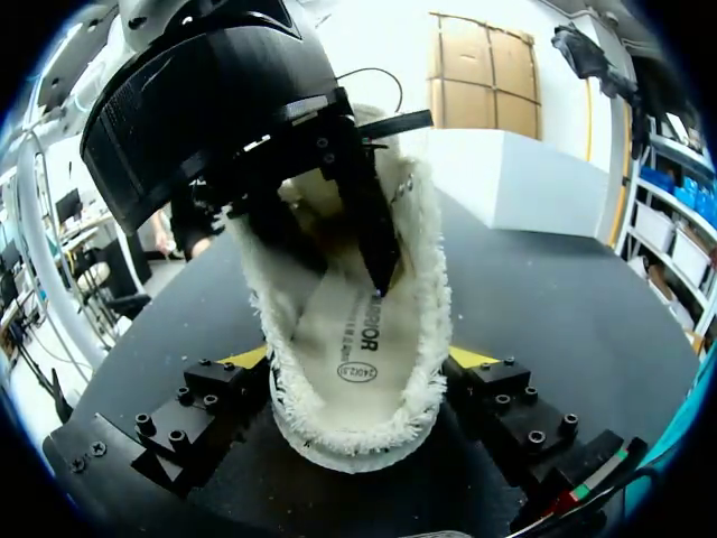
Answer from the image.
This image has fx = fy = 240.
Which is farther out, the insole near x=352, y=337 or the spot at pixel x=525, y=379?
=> insole near x=352, y=337
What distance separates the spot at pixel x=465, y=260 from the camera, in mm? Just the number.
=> 223
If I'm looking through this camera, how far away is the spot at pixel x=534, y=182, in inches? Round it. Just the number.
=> 10
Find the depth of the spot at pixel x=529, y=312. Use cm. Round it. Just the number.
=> 15
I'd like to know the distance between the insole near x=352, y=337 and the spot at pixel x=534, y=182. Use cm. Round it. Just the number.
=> 34
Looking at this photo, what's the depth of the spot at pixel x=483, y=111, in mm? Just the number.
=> 1042
